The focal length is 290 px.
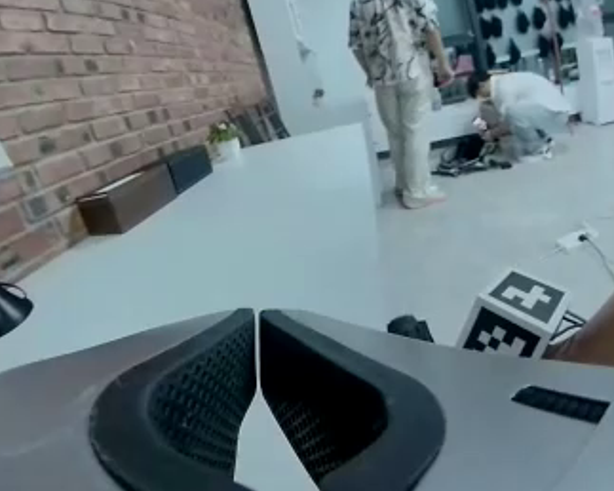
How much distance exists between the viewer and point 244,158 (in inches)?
37.66

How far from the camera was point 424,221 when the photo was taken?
1.698 meters

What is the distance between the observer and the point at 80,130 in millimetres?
499

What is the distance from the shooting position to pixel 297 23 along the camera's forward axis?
162.5 centimetres

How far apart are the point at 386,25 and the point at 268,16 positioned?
786mm

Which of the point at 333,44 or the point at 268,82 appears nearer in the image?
the point at 268,82

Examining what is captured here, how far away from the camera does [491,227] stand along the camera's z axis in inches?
58.25

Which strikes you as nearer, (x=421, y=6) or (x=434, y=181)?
(x=421, y=6)

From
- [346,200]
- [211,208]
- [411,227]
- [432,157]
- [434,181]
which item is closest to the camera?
[346,200]

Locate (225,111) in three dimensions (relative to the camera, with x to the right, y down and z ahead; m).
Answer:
(-0.372, -0.620, 1.200)

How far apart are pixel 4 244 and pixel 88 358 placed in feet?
1.813

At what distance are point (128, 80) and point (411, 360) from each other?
90.8 centimetres

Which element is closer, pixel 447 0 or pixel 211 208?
pixel 211 208

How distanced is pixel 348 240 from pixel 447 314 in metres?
0.914

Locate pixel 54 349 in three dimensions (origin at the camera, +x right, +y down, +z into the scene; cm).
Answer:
(-25.7, 12.9, 24.0)

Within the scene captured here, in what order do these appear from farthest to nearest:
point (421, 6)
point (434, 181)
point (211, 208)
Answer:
1. point (434, 181)
2. point (421, 6)
3. point (211, 208)

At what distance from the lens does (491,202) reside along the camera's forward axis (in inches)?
66.42

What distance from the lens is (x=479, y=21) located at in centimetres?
229.4

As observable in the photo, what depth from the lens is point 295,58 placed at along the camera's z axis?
1603mm

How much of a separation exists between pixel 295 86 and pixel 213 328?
6.317 ft

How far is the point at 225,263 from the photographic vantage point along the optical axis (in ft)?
1.200

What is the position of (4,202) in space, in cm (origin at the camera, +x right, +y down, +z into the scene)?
(-54.2, -4.3, 34.9)

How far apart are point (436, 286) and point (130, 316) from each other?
1.201 metres
